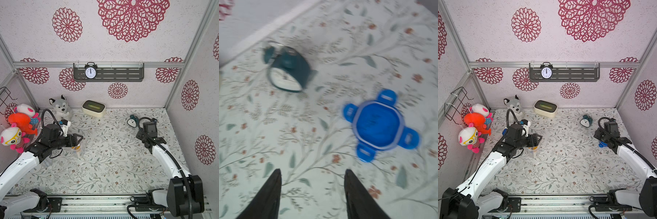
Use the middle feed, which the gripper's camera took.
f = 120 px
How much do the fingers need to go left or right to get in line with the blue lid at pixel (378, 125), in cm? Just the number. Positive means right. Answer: 12.1
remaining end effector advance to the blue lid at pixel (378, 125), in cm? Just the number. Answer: 13.1
